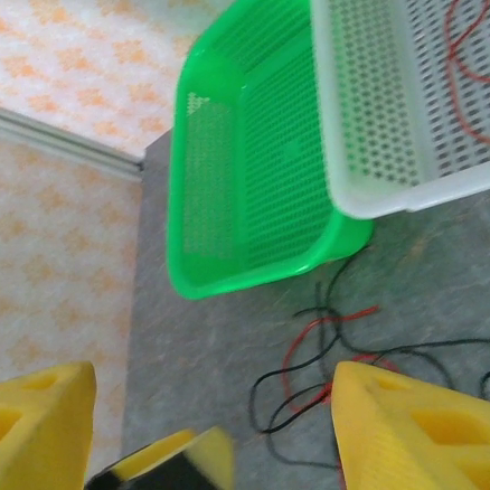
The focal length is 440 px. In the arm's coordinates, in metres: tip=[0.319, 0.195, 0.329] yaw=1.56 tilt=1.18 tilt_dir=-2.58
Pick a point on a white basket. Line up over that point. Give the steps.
White basket: pixel (399, 151)
Spot straight below the gripper: right of the image
Error right in the image ~ -0.081 m
Error up in the image ~ 0.209 m
Image right, in the arm's axes = (cos(yaw), sin(yaw)) = (cos(1.56), sin(1.56)) = (0.011, 1.000)
Image up, in the arm's axes = (-sin(yaw), cos(yaw)) = (-1.000, 0.011)
Move = error right * image right + error up * image up = -0.081 * (0.011, 1.000) + 0.209 * (-1.000, 0.011) = (-0.210, -0.079) m
New position = tip + move = (0.319, 0.195) + (-0.210, -0.079) = (0.109, 0.116) m
Distance to move = sqrt((-0.210)**2 + (-0.079)**2) = 0.224 m
Already lined up (within 0.02 m)? 0.224 >= 0.02, so no
